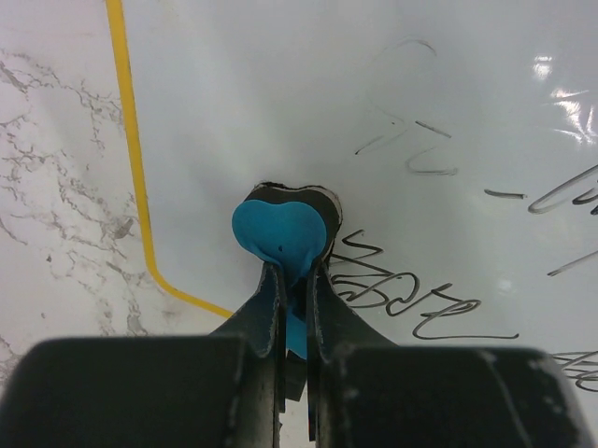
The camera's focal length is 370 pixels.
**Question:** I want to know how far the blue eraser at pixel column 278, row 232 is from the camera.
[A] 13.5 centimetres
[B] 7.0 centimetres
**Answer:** A

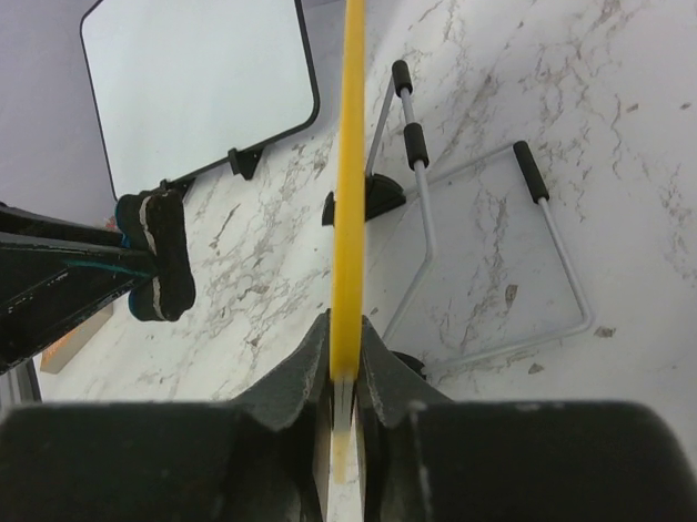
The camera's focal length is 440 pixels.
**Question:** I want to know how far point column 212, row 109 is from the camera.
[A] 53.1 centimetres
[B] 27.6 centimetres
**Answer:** A

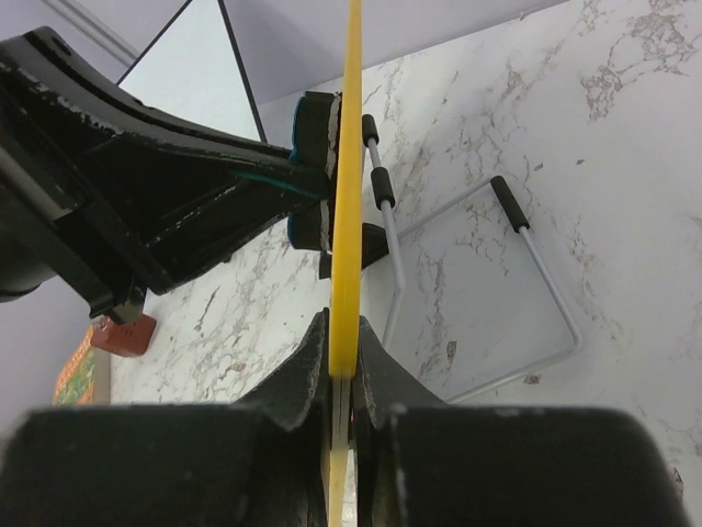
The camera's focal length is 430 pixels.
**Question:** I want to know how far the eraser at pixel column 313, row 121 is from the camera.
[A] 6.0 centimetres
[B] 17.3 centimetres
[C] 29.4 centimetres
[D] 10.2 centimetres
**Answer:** B

